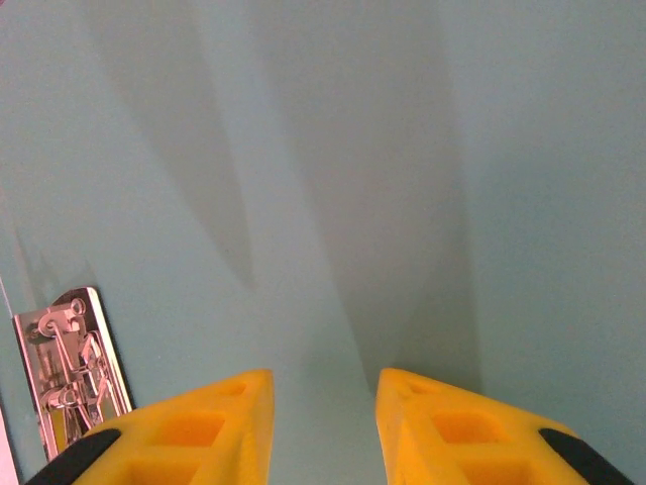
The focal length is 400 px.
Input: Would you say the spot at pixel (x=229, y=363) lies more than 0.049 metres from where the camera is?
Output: Yep
